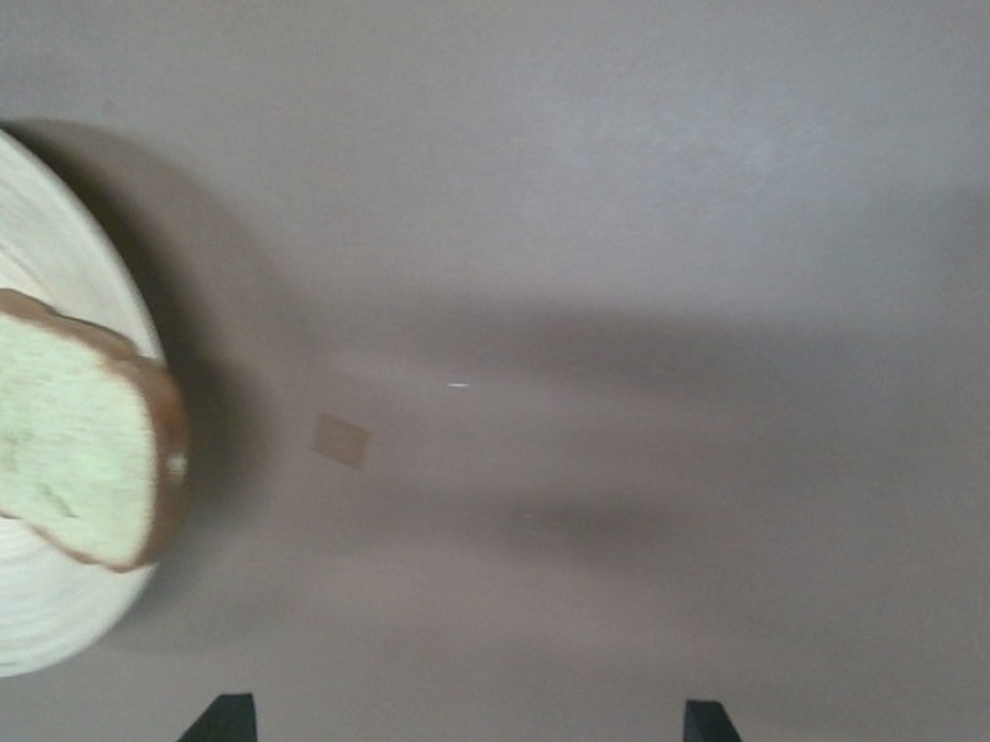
In this photo, is the gripper on the left or the right side of the plate at (x=8, y=608)? Answer in JSON. Answer: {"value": "right"}
Would the bread be too far for the gripper if its fingertips can move just 200 millimeters? Answer in JSON. Answer: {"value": true}
Direction in the image for moving the bread to the plate at (x=8, y=608)? Answer up or down. Answer in JSON. Answer: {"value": "down"}
